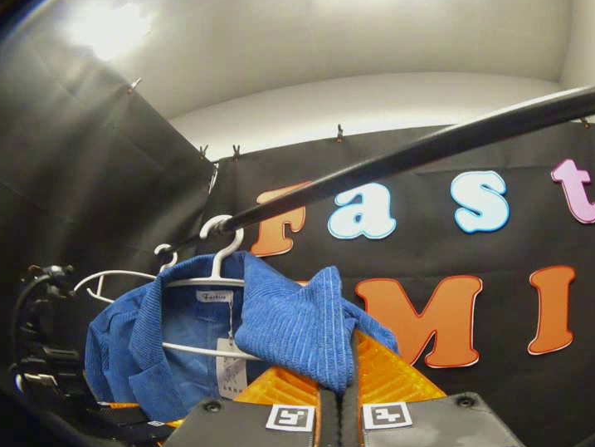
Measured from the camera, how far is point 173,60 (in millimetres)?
1959

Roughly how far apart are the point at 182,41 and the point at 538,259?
2.95m

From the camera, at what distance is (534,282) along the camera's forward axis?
49.6 centimetres

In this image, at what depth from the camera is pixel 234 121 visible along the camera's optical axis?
2.36 metres

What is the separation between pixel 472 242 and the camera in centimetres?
64.9

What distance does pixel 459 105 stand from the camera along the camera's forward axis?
1510mm

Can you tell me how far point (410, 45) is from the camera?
60.34 inches

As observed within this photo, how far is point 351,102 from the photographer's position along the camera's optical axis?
1.95 metres

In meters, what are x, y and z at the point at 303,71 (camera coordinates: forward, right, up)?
(2.074, 0.002, 1.576)

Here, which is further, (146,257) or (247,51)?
(247,51)

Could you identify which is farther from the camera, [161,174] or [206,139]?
[206,139]

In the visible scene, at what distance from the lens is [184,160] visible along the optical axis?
1.18 meters

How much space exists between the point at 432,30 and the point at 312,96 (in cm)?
127.0

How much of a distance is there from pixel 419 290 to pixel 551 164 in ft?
2.42

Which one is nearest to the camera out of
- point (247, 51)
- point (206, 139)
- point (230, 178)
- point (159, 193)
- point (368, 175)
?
point (368, 175)

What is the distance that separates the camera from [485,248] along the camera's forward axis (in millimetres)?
622

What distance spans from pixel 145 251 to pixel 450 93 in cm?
229.9

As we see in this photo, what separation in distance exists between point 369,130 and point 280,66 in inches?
62.12

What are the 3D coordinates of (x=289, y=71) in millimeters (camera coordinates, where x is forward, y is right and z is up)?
(2096, -130, 1589)

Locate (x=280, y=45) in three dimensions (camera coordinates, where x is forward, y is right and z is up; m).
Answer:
(1.782, -0.209, 1.699)

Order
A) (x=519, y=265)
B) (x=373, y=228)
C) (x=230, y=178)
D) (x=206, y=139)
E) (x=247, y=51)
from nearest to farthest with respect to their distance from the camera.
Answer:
1. (x=519, y=265)
2. (x=373, y=228)
3. (x=230, y=178)
4. (x=247, y=51)
5. (x=206, y=139)

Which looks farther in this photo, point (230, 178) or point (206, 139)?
point (206, 139)

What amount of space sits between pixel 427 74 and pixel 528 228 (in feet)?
6.69
